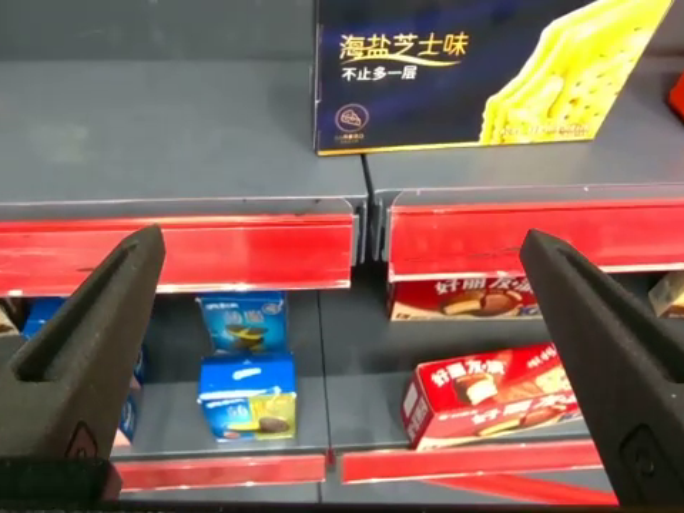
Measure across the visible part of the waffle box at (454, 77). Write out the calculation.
True span ≈ 15.6 cm
Opposite edges: (315, 77), (626, 77)
Span in pixels = 626 - 315 = 311 px
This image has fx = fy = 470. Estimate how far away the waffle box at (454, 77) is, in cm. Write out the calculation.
Depth = focal length × true span / span in pixels = 470 × 15.6 / 311 = 23.6 cm
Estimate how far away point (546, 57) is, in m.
0.218
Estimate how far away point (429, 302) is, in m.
0.643
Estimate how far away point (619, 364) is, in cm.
8.3
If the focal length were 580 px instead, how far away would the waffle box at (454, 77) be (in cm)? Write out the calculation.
Depth = focal length × true span / span in pixels = 580 × 15.6 / 311 = 29.1 cm
